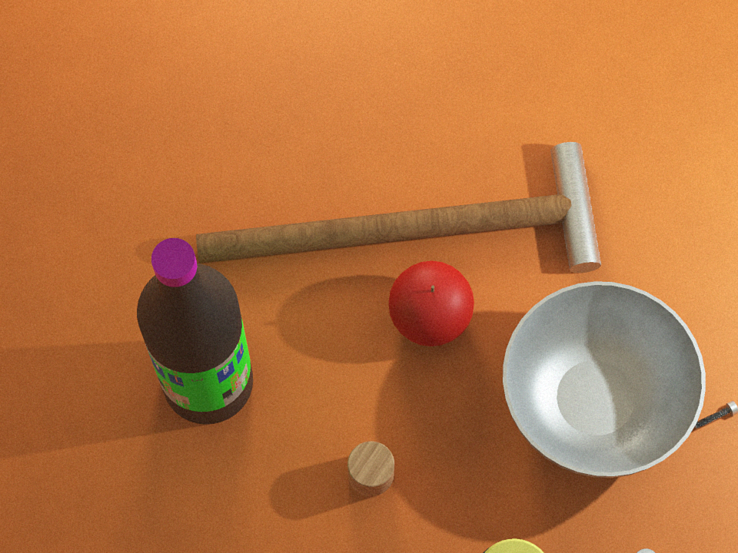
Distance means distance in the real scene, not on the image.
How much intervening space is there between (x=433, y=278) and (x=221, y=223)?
20.3 cm

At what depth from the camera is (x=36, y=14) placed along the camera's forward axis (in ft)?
5.61

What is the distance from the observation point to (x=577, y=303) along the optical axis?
1.58 meters

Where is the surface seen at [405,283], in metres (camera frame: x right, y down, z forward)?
(0.030, 0.006, 1.566)

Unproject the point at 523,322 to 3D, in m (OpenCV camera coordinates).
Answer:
(0.124, 0.037, 1.548)

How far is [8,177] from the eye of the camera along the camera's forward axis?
5.444 ft

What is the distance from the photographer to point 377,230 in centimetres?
161.7

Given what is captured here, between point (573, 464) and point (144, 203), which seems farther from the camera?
point (144, 203)

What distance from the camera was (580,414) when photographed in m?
1.59

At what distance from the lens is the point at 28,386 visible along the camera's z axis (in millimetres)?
1597

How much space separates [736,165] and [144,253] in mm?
517

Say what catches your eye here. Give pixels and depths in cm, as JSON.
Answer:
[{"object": "hammer", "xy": [433, 223], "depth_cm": 161.9}, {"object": "cylinder", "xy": [370, 468], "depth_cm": 153.8}]

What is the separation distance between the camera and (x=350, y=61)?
1696mm

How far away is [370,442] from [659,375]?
248mm

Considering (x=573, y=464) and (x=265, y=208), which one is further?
(x=265, y=208)

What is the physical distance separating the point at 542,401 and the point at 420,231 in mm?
177

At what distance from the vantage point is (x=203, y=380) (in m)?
1.47
